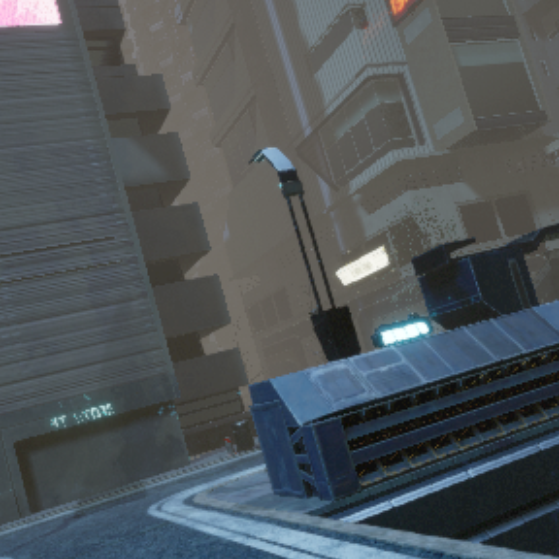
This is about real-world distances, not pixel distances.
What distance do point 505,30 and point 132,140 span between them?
84.2ft

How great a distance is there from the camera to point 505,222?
40.3 m

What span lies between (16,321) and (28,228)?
2.99 metres

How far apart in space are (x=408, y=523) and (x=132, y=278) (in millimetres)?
13073

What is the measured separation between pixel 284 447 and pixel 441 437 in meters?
2.62

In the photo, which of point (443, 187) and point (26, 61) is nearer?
point (26, 61)

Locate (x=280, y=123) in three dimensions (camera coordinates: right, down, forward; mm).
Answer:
(-347, -11049, 47142)

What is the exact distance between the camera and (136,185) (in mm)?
23979

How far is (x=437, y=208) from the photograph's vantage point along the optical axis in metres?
37.9

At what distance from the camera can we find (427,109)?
129ft

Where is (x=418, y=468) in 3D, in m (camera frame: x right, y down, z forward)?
(2.15, 3.08, 10.09)

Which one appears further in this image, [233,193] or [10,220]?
[233,193]

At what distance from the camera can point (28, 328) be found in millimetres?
17803

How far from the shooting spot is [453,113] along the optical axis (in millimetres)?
37628

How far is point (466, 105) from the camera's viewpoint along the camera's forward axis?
36799mm

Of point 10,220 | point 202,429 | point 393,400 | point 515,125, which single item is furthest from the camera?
point 515,125

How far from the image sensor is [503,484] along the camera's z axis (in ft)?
32.9

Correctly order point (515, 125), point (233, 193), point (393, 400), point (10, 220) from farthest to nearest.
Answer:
1. point (233, 193)
2. point (515, 125)
3. point (10, 220)
4. point (393, 400)

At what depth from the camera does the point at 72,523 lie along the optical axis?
43.7 ft

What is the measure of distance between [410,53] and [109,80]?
69.7ft

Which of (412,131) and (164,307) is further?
(412,131)

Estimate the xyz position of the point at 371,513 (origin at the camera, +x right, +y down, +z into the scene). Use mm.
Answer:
(1273, 3392, 8876)

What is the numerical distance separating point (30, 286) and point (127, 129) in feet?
30.5
